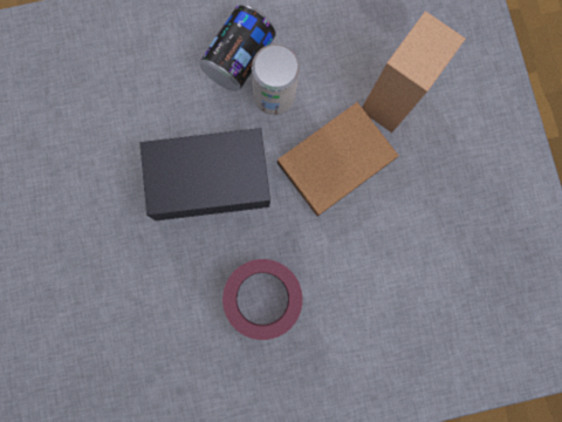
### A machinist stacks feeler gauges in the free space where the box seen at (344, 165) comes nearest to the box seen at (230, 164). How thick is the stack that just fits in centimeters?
about 1.9 centimetres

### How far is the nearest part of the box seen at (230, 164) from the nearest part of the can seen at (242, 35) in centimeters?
about 7.3 centimetres

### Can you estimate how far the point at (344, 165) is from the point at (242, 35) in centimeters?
about 24.3 centimetres

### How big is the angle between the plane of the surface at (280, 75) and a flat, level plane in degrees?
about 0°

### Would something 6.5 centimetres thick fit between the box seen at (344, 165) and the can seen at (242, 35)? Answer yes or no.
yes

